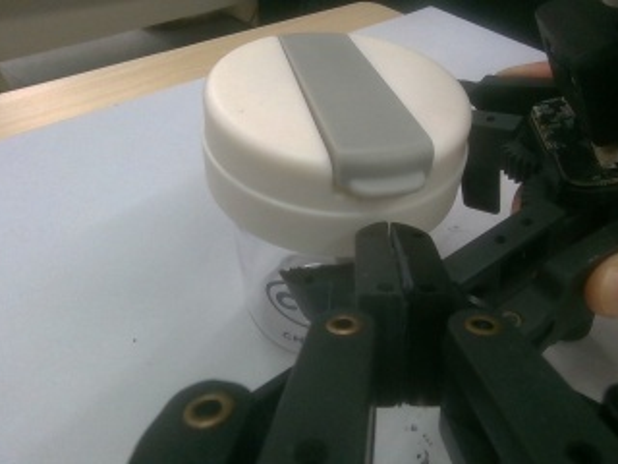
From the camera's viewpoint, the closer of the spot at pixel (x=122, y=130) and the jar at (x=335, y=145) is the jar at (x=335, y=145).
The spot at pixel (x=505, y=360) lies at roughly 61 millimetres from the camera.
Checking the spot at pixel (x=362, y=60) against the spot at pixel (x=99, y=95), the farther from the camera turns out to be the spot at pixel (x=99, y=95).
